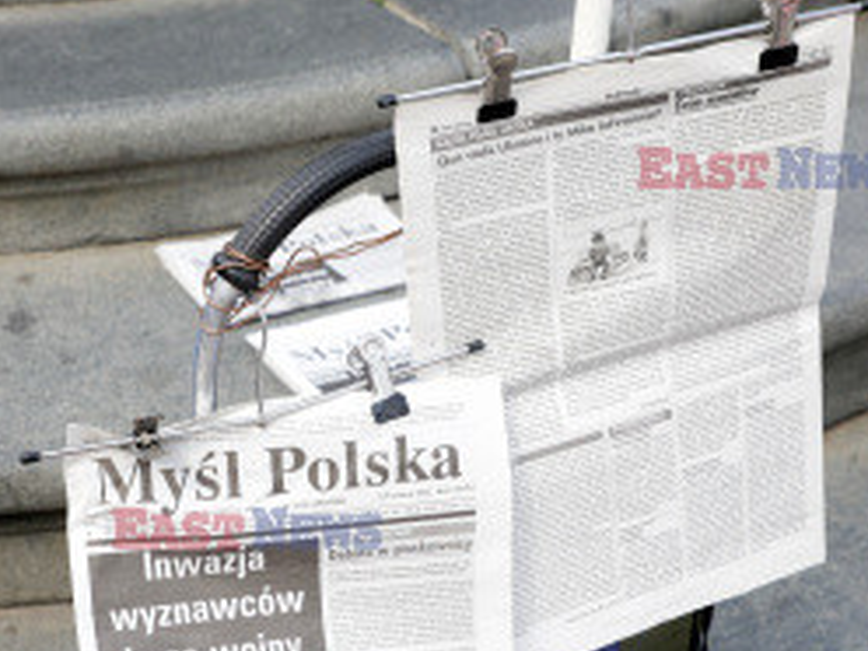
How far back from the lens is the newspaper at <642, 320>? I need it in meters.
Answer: ~1.597 meters.
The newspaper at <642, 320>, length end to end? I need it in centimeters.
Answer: ~37.7 centimeters.
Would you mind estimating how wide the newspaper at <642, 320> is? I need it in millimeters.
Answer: ~265 millimeters.
